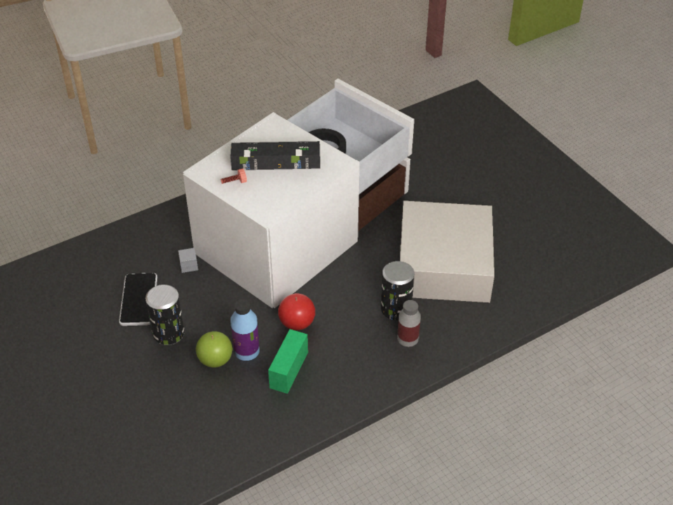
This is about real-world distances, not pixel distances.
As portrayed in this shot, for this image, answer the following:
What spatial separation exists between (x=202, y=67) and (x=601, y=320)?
2.018m

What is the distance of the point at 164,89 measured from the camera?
423.2cm

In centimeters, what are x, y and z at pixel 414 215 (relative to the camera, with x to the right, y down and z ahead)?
(17.4, -8.2, 227.0)

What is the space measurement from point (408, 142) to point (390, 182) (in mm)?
100

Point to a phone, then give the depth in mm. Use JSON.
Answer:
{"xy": [136, 299], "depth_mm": 2199}

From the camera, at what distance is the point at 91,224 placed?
12.045ft

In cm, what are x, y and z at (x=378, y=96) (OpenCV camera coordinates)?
(17.5, -64.4, 420.1)

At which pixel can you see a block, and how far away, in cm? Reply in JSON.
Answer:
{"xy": [288, 361], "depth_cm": 201.7}

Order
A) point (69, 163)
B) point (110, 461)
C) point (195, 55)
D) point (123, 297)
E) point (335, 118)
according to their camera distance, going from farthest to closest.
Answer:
1. point (195, 55)
2. point (69, 163)
3. point (335, 118)
4. point (123, 297)
5. point (110, 461)

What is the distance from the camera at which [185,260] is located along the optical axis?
2241 millimetres

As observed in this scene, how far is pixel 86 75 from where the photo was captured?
4300 millimetres

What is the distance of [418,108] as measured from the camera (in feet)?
8.784

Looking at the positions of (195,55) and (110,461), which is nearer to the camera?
(110,461)

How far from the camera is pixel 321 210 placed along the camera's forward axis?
84.30 inches

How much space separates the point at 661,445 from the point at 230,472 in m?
1.619

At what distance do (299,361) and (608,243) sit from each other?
30.92 inches

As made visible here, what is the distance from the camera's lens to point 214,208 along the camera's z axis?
2123mm

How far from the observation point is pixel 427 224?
2249 mm

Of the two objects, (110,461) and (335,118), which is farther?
(335,118)
